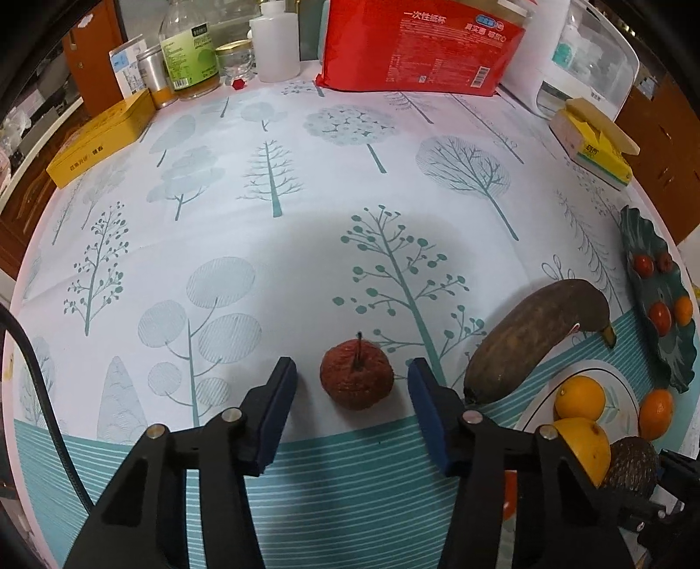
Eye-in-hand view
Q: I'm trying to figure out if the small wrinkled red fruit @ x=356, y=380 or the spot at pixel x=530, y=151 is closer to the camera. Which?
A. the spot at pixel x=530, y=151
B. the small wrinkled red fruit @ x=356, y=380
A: B.
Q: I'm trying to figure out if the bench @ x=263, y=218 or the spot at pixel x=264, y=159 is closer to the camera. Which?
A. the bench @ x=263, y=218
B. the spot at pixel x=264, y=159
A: A.
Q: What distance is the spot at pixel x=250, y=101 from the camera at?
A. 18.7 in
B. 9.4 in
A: B.
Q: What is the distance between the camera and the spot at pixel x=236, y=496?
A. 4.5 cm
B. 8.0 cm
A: A.
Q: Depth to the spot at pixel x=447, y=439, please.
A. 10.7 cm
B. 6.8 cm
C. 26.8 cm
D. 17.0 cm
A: B.
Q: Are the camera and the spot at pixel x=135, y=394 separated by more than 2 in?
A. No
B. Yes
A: B.
